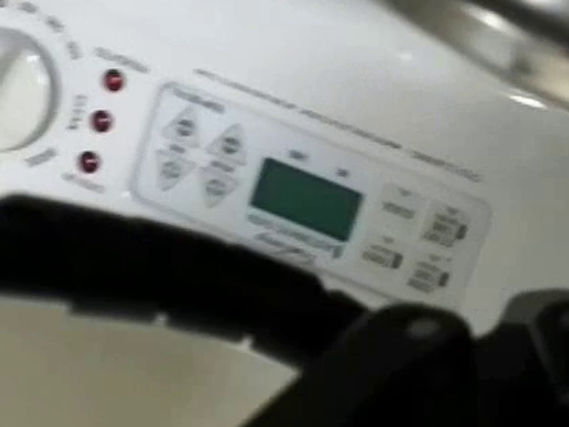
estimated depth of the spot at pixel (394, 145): 39.5 cm
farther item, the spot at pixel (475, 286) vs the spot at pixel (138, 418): the spot at pixel (138, 418)
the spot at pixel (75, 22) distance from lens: 43.4 cm
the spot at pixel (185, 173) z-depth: 42.4 cm
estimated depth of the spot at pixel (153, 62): 42.5 cm
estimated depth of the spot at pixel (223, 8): 41.4 cm
